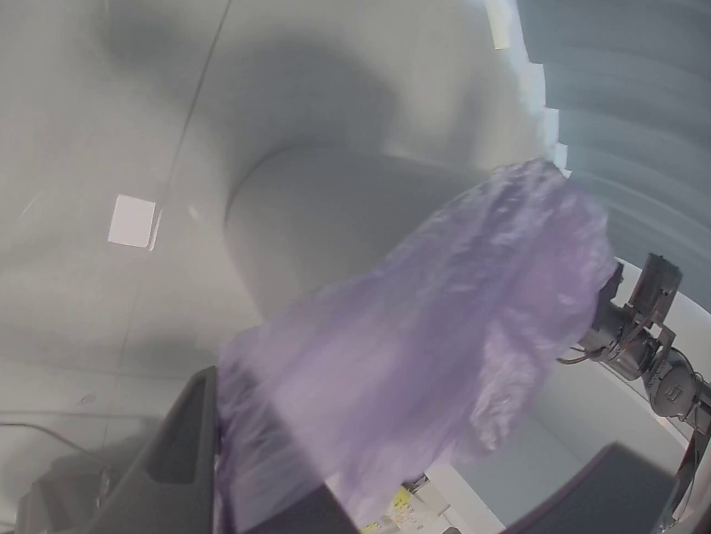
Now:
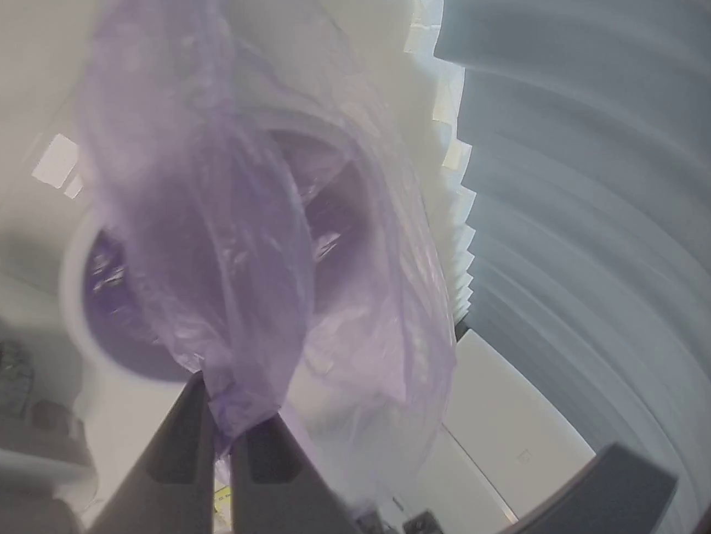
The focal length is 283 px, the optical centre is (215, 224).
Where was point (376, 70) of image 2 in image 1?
[440, 25]
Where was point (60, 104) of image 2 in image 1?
[159, 195]
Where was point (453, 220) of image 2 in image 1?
[545, 142]
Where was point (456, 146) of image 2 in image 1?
[528, 69]
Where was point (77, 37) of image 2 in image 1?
[150, 116]
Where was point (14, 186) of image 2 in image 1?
[139, 294]
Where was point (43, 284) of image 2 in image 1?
[194, 372]
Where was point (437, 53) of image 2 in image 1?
out of view
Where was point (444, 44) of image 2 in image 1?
out of view
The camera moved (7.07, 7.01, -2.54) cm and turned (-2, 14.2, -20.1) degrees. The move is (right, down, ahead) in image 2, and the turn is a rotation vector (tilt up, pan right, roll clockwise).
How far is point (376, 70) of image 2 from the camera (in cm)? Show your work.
Match in image 1: (440, 25)
Lens distortion: too large to triangulate
Depth by eye: about 40.6 cm
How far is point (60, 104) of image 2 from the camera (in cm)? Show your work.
Match in image 1: (159, 195)
Lens distortion: too large to triangulate
Depth by eye: about 28.6 cm
